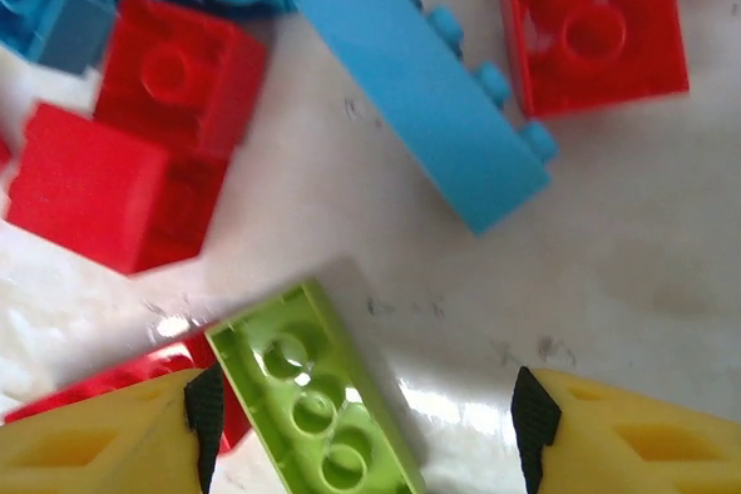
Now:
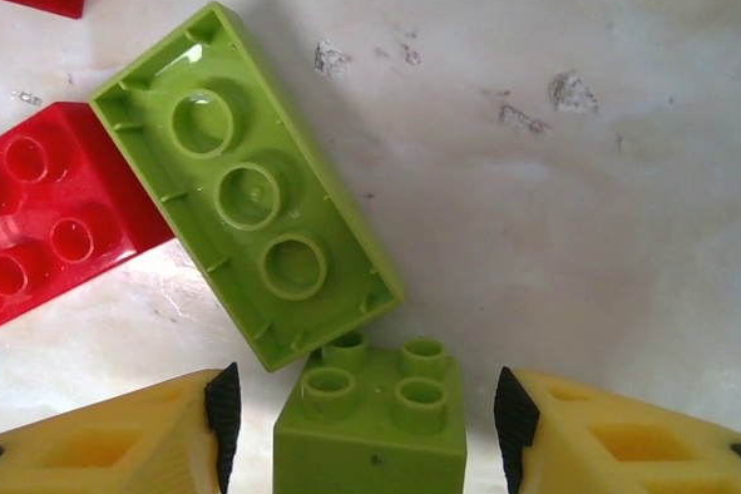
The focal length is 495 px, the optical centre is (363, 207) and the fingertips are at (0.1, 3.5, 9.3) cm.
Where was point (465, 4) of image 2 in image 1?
[480, 281]
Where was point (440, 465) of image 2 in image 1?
out of view
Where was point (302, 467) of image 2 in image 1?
out of view
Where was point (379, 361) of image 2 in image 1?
out of view
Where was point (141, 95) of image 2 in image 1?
[243, 335]
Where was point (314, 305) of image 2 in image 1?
out of view
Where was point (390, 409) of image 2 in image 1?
out of view
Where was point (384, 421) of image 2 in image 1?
out of view
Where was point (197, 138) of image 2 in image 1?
[279, 367]
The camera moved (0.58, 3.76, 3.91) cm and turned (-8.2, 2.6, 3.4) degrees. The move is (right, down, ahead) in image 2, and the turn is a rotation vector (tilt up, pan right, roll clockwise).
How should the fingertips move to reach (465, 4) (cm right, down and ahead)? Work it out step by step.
In image 1: (480, 281)
Lens distortion: small
Without the rotation = (480, 281) rotated by (8.2, -2.6, -3.4) degrees = (457, 203)
Parallax in y = 203 - 4 = 199 px
Pixels from centre = 203 - 207 = -4 px
Depth = (focal length * move down - pixels from centre * move ahead) / parallax = (495 * 3.76 - (-4) * 3.91) / 199 = (1861.2 - (-15.64)) / 199 = 1876.84 / 199 = 9.4 cm
Right of the camera = (x - centre x) * depth / focal length = (465 - 363) * 9.4 / 495 = 1.9 cm
Down from the camera = (y - centre y) * depth / focal length = (4 - 207) * 9.4 / 495 = -3.9 cm
Offset = (right, down, depth) - fingertips = (1.9, -3.9, 9.4) - (0.1, 3.5, 9.3) = (1.8, -7.4, 0.1) cm
Would the fingertips close on that exact spot? no
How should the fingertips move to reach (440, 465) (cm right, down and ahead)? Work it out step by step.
In image 1: out of view, so can't triangulate
Depth by eye ~ 7.8 cm
Right of the camera = (x - centre x) * depth / focal length = (440 - 363) * 7.8 / 495 = 1.2 cm
Down from the camera = (y - centre y) * depth / focal length = (465 - 207) * 7.8 / 495 = 4.1 cm
Offset = (right, down, depth) - fingertips = (1.2, 4.1, 7.8) - (0.1, 3.5, 9.3) = (1.1, 0.6, -1.5) cm
Would the fingertips close on that exact spot? yes
